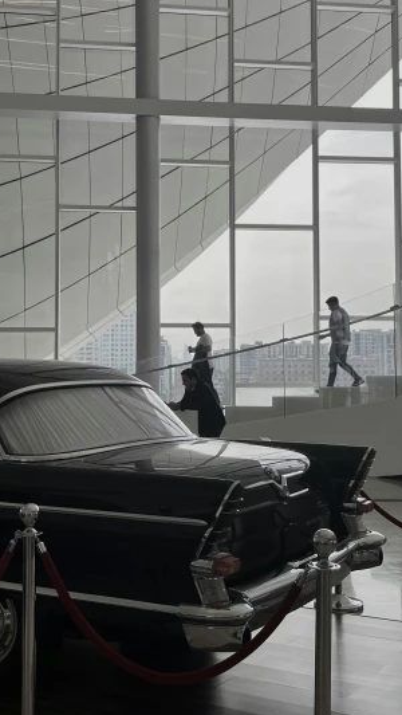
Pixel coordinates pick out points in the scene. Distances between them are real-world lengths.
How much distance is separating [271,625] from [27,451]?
1663 millimetres

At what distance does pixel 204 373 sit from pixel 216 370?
32 cm

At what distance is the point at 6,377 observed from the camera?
4.87m

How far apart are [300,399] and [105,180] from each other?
19.2 feet

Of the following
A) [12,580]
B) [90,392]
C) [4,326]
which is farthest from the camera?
[4,326]

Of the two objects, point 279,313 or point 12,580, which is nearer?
point 12,580

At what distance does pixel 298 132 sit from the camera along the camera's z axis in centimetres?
1596

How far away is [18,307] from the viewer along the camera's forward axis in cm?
1533

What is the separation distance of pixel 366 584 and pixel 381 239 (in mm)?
9876

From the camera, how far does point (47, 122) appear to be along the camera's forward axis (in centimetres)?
1553

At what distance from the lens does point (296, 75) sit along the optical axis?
15.9 metres

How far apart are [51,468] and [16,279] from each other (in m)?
11.5

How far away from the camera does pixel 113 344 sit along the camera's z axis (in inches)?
606

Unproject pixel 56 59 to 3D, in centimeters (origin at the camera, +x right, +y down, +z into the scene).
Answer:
(-245, -506, 1526)

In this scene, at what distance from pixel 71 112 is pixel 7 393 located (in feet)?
34.5

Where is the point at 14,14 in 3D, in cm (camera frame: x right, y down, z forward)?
(-321, -590, 1540)

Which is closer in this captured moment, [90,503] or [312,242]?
[90,503]

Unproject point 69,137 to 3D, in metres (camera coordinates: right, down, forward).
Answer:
(-2.28, -3.80, 15.58)

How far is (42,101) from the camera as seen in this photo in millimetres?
14315

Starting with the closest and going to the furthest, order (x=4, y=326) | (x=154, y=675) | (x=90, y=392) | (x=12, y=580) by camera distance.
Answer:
1. (x=154, y=675)
2. (x=12, y=580)
3. (x=90, y=392)
4. (x=4, y=326)

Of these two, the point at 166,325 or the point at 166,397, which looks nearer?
the point at 166,397

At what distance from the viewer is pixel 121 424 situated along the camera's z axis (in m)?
5.06

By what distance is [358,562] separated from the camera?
5.02 metres
